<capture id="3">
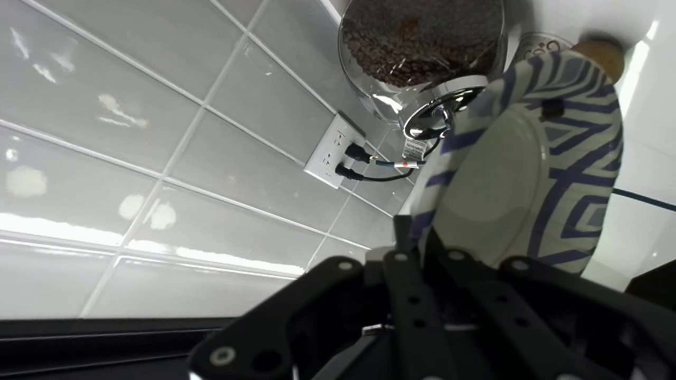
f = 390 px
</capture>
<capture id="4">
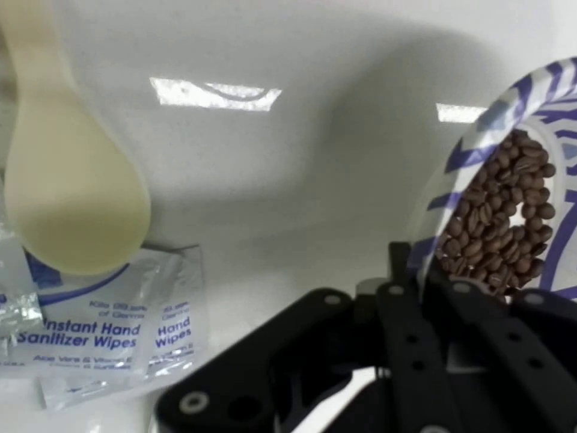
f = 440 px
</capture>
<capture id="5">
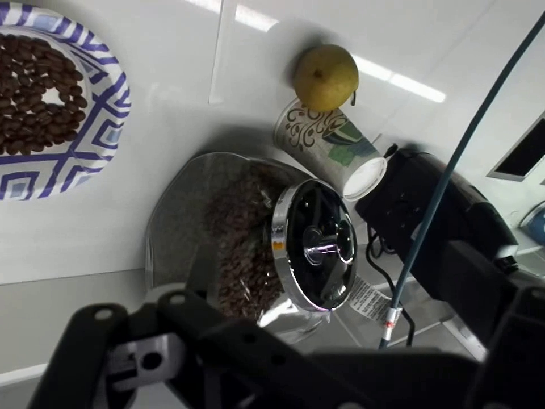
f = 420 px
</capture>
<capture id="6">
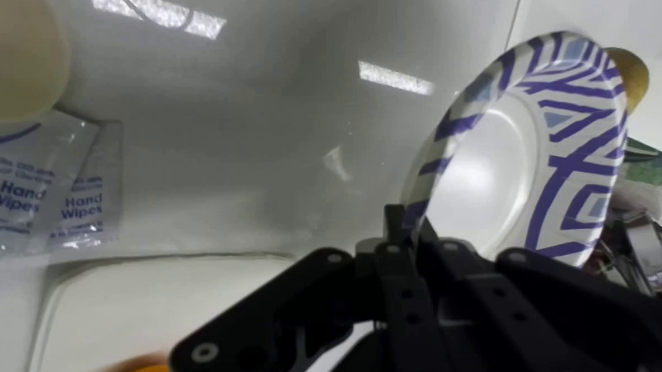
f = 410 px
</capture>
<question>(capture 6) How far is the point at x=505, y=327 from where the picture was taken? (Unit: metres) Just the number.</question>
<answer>0.087</answer>
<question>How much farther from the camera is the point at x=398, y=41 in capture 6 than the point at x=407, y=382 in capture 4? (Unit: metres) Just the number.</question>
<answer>0.139</answer>
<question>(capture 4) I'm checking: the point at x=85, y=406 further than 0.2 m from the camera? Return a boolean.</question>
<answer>False</answer>
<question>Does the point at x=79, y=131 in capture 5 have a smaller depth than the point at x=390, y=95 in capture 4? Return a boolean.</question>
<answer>False</answer>
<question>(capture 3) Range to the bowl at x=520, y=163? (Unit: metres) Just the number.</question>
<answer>0.173</answer>
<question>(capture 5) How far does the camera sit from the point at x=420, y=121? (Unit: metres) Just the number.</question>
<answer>0.666</answer>
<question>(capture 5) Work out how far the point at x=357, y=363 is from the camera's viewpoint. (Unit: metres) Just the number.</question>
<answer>0.093</answer>
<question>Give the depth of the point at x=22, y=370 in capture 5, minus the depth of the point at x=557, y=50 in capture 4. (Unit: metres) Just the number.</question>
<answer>0.128</answer>
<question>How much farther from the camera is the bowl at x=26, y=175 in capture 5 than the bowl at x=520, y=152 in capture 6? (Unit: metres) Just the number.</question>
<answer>0.123</answer>
